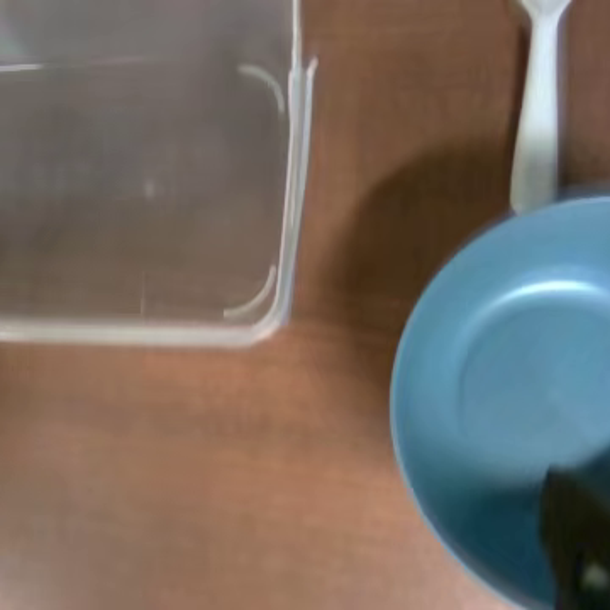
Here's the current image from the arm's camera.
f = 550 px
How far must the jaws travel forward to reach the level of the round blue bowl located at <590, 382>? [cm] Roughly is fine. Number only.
15
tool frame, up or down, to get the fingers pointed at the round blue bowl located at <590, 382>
down
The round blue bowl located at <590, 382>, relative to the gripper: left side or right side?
right
